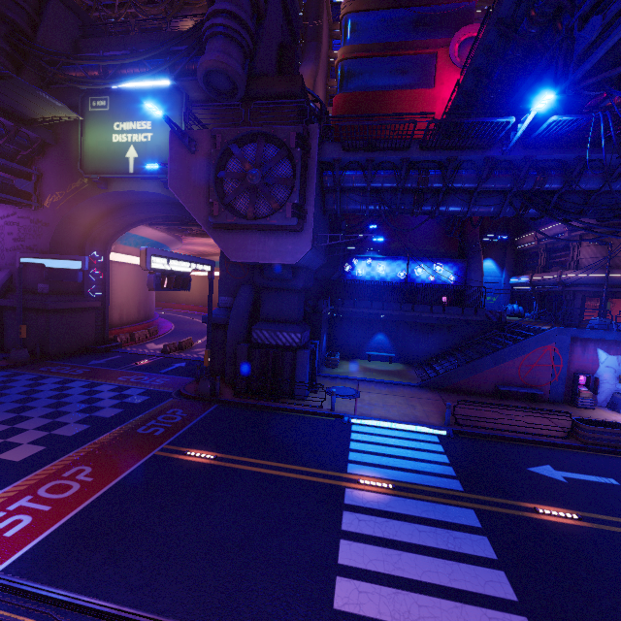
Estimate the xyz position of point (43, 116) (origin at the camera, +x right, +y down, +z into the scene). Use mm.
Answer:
(-16600, -12021, 19281)

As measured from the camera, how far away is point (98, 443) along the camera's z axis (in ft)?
38.0

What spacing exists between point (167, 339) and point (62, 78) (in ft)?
74.2

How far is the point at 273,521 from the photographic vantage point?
27.2 feet

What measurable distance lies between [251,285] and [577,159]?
17077mm

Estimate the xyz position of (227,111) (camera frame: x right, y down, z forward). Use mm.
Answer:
(-5252, -12623, 19656)

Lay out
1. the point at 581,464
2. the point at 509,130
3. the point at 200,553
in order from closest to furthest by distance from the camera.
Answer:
1. the point at 200,553
2. the point at 581,464
3. the point at 509,130

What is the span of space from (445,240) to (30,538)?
1378 inches

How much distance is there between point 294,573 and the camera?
22.3 ft

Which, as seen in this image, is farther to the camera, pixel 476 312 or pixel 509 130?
pixel 476 312

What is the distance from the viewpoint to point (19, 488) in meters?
8.95

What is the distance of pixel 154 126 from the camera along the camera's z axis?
19875 mm

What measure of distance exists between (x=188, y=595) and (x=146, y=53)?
25.3 m

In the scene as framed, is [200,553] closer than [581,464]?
Yes

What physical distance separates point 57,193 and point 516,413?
3281 centimetres

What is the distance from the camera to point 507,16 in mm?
13719

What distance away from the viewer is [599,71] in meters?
10.9

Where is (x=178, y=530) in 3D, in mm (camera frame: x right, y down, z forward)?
(-3329, 5524, 7805)

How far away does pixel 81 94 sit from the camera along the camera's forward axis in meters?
20.5

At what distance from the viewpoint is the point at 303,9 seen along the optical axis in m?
49.8

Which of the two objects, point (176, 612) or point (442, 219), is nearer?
point (176, 612)

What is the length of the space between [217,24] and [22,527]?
22.3 m

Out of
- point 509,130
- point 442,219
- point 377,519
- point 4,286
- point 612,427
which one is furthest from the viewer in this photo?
point 442,219
